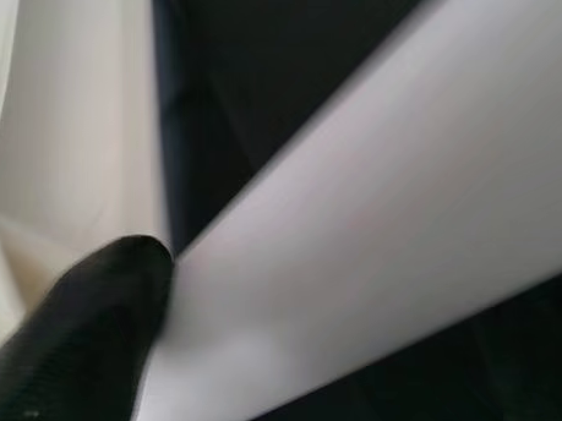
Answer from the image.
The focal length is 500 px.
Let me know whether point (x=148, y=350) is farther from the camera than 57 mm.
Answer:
yep
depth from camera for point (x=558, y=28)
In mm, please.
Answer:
Close to 57 mm.
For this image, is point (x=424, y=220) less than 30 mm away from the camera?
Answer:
nope
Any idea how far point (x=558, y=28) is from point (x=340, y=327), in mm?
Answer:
I get 49 mm.
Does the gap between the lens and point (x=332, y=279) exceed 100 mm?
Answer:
nope
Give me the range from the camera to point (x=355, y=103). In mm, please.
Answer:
That's 68 mm.
